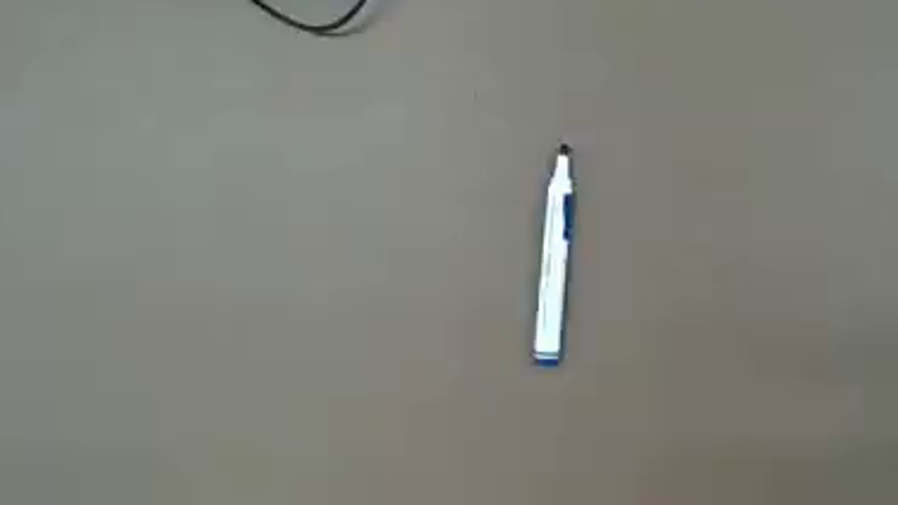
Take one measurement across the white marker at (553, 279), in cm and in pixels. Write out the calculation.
True size ≈ 13.5 cm
Edges: (546, 365), (564, 148)
Size in the image = √((564 − 546)² + (365 − 148)²) = 218 px
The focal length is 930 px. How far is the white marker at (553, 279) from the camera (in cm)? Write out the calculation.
Distance from the camera = focal length × true size ÷ size in the image = 930 × 13.5 ÷ 218 = 57.6 cm
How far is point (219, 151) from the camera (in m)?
0.587
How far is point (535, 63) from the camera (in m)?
0.574
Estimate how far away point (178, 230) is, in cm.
59.3
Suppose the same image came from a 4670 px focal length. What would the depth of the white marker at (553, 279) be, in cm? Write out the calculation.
Distance from the camera = focal length × true size ÷ size in the image = 4670 × 13.5 ÷ 218 = 289.2 cm
